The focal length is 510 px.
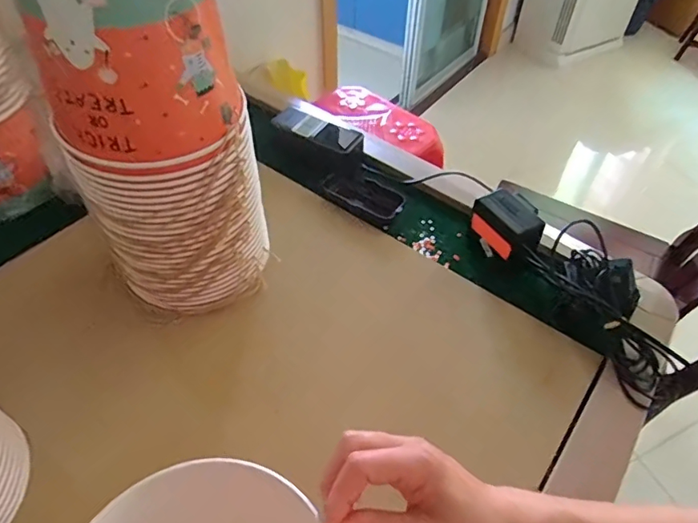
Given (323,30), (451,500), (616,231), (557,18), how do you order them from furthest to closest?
(557,18) → (323,30) → (616,231) → (451,500)

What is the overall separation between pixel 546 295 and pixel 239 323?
0.363 metres

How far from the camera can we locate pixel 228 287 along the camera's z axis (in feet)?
1.800

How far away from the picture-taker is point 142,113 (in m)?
0.388

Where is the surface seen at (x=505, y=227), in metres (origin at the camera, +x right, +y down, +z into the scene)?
(0.180, -0.038, 0.575)

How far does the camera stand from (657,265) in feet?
3.525

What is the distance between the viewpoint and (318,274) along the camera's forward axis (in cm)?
62.1

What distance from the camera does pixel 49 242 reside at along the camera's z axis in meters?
0.554

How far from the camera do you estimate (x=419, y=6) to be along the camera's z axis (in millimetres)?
2073

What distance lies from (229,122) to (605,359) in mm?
438

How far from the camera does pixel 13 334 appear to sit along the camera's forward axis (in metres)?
0.536

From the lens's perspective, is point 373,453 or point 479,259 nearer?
point 373,453

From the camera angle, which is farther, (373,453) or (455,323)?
(455,323)

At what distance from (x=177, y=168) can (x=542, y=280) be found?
1.293ft

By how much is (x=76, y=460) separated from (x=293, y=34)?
1.186 metres

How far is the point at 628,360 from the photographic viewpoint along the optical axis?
20.21 inches

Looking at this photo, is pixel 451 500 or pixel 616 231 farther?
pixel 616 231

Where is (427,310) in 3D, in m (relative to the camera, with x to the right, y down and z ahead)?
(0.093, 0.058, 0.592)

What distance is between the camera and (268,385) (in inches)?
24.90

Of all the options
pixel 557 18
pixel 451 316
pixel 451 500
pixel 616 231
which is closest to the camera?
pixel 451 500

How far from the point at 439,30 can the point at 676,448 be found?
188.9 cm

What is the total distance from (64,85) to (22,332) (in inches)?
11.37

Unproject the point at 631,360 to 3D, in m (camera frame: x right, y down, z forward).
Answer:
(0.291, 0.103, 0.510)
